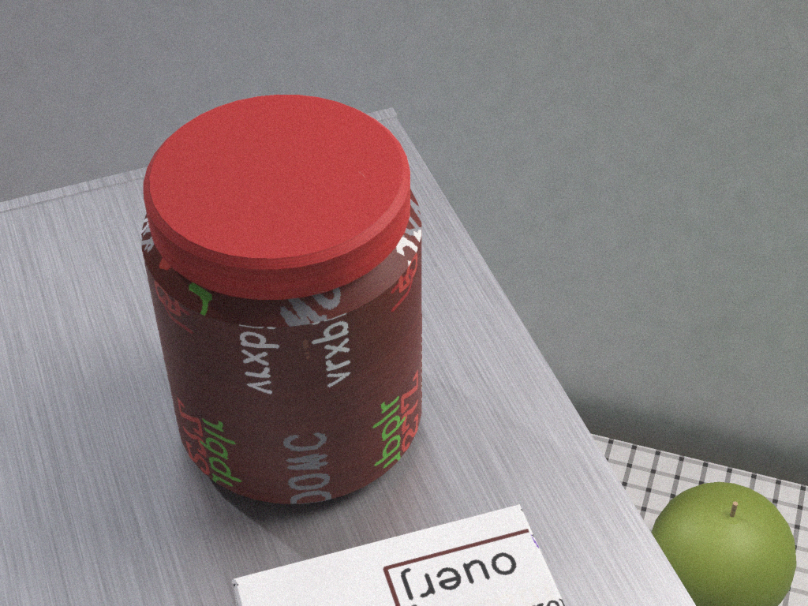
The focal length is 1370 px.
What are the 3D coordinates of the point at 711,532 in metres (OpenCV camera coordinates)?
(0.156, 0.116, 0.695)

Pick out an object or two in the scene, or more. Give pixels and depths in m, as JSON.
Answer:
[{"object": "jar", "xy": [287, 295], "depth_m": 0.353}]

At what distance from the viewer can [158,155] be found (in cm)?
37.5

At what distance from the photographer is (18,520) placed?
0.417 metres

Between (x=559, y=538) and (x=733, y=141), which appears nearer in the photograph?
(x=559, y=538)

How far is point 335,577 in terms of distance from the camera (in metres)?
0.318

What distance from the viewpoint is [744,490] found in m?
0.717

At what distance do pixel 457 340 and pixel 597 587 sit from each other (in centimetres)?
10.5

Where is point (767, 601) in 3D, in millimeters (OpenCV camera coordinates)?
(185, 152, 696)

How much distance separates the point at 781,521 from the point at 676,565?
0.061 metres

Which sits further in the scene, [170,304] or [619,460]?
[619,460]

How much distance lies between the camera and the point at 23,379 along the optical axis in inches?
17.97

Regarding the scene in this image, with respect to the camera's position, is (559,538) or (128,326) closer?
(559,538)

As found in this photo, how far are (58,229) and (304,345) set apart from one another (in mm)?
182

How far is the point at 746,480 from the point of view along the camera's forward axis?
2.631ft

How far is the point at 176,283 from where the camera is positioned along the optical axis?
365mm

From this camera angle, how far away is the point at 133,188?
0.524 metres

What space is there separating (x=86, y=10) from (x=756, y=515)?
44.7 centimetres
